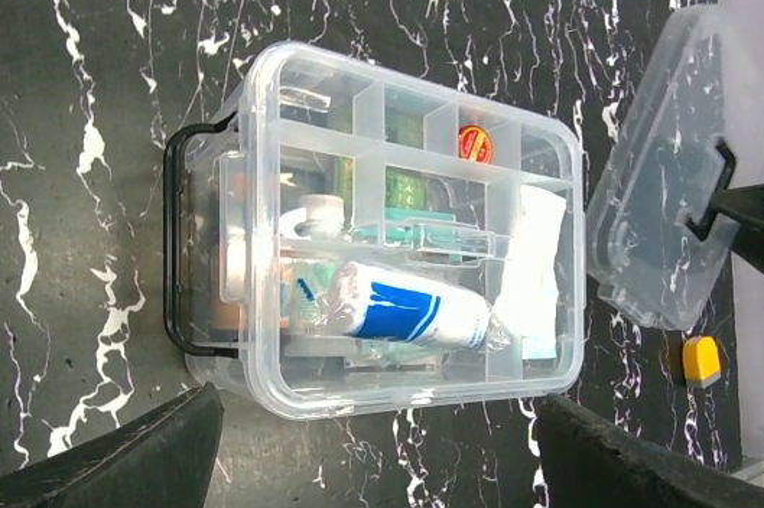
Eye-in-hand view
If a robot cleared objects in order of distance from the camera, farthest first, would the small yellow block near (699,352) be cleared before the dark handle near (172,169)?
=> yes
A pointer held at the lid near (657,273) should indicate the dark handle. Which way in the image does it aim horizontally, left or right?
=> left
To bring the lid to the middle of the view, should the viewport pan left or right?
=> right
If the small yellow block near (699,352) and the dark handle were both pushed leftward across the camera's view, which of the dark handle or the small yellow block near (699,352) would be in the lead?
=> the dark handle
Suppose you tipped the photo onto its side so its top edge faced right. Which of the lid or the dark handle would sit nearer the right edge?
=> the dark handle
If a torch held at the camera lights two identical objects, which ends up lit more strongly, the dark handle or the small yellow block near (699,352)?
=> the dark handle
